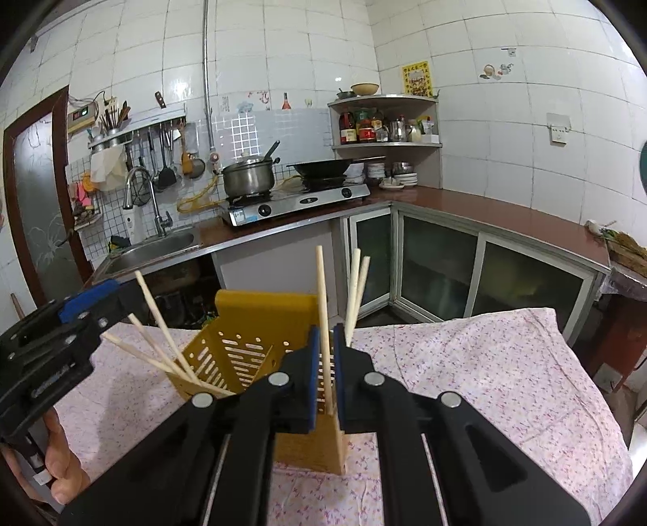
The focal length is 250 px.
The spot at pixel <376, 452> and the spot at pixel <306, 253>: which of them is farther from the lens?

the spot at pixel <306, 253>

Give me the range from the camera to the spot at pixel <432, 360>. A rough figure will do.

about 314mm

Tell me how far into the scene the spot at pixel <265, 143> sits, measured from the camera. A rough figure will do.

about 1384mm

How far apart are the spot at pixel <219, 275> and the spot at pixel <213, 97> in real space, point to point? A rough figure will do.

about 1063mm

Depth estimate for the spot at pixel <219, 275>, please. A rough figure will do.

about 932mm

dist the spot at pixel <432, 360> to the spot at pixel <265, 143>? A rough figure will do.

about 1489mm

